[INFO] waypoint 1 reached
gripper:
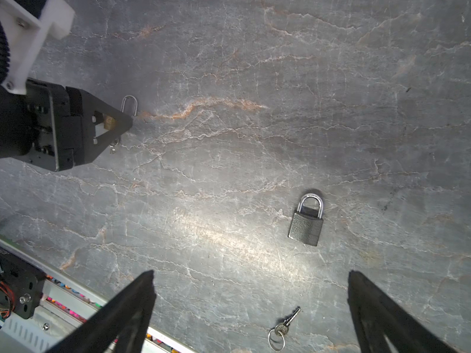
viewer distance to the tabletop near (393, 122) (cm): 18.9
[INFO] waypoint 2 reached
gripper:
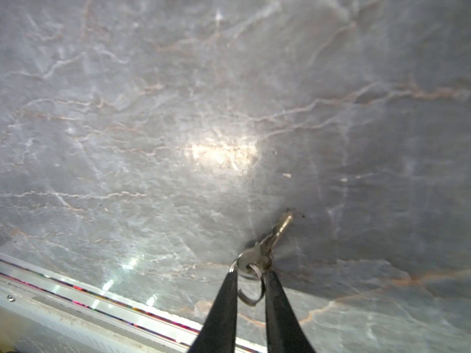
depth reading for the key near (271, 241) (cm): 8.7
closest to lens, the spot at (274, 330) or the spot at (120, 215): spot at (274, 330)
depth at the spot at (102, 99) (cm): 8.5
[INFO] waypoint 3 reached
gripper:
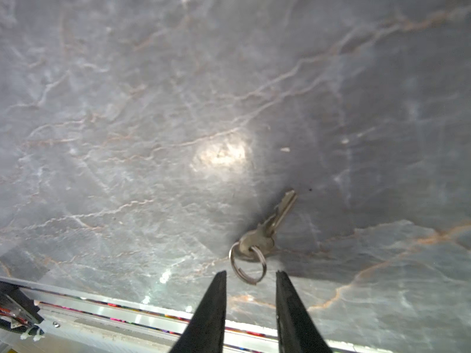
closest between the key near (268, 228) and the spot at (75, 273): key near (268, 228)
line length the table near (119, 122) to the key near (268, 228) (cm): 7.5
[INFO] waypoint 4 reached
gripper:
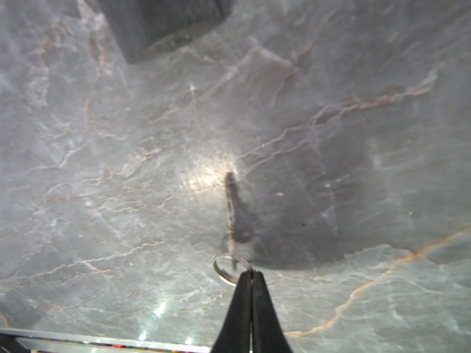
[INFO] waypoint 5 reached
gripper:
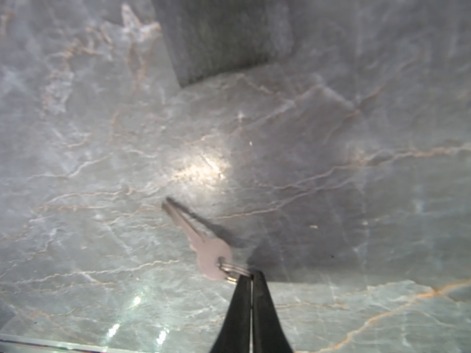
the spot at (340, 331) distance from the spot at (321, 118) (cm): 11.2
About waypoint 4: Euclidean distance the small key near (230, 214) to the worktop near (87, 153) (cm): 7.2
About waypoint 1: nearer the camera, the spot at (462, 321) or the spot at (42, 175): spot at (462, 321)
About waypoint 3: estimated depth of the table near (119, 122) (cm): 8.5
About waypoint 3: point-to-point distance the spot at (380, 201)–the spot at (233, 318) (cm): 12.5
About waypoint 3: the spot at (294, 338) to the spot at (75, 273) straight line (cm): 20.2
